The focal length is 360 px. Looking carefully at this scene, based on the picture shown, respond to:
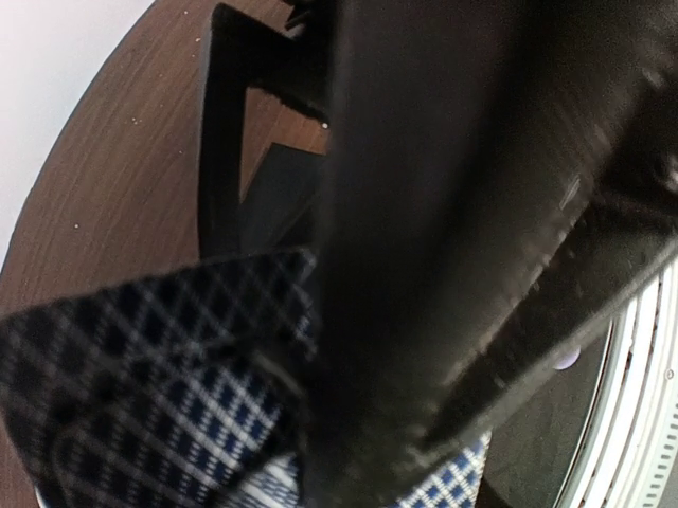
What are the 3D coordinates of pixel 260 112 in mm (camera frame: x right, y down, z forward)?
(-92, -157, 339)

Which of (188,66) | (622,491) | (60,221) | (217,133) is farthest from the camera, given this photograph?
(188,66)

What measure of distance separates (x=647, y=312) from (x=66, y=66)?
76.7cm

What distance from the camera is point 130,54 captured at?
1.257 feet

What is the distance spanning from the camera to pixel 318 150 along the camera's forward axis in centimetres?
32.5

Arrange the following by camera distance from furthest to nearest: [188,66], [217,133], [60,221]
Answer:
[188,66]
[60,221]
[217,133]

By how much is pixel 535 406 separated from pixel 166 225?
37.8cm

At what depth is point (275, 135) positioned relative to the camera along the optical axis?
0.332 m

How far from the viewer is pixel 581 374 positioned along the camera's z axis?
26.0 cm

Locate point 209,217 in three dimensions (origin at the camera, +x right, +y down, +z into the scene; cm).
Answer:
(-3.3, -1.1, 7.8)

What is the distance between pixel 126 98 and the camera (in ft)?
1.187

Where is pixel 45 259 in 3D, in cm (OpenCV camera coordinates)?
(-36.5, -0.5, 32.0)

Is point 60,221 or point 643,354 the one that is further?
point 60,221

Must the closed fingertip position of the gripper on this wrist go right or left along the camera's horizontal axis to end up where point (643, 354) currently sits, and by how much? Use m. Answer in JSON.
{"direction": "right", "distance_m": 0.291}

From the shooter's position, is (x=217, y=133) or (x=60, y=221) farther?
(x=60, y=221)

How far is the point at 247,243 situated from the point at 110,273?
0.160 m

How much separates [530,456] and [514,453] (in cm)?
1.6

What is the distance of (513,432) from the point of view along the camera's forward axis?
0.840ft

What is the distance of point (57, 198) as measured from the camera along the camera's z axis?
13.29 inches

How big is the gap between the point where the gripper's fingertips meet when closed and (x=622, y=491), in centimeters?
35.0

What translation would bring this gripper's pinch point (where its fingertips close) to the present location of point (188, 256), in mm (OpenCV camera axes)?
(-151, -59, 215)

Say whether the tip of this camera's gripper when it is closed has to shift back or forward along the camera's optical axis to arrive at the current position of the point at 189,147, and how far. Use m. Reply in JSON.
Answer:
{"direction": "forward", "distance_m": 0.242}

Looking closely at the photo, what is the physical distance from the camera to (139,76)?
369mm

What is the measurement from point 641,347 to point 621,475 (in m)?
0.130

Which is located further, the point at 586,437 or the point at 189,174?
the point at 189,174

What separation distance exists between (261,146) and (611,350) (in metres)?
0.395

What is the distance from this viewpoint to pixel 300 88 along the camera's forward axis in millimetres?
80
